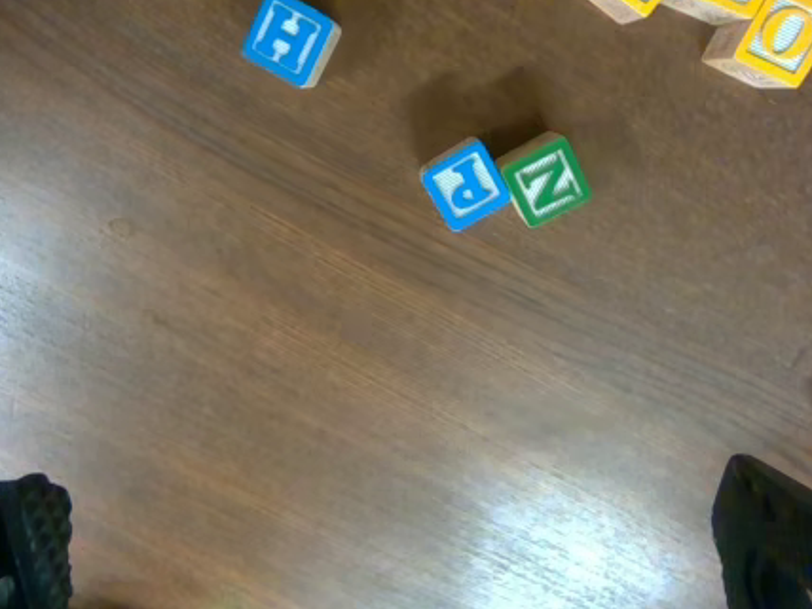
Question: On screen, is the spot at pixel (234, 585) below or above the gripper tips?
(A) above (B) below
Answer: (B)

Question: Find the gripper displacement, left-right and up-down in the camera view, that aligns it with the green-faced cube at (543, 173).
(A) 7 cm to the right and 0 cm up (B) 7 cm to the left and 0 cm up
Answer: (A)

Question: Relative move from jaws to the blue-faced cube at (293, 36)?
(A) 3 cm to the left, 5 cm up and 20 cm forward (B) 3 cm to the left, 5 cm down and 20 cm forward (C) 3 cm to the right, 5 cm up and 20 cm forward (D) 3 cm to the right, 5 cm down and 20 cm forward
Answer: (A)

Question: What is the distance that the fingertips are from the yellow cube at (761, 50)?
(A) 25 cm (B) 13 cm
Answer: (A)

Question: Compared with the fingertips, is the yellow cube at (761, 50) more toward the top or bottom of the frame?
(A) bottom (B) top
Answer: (B)

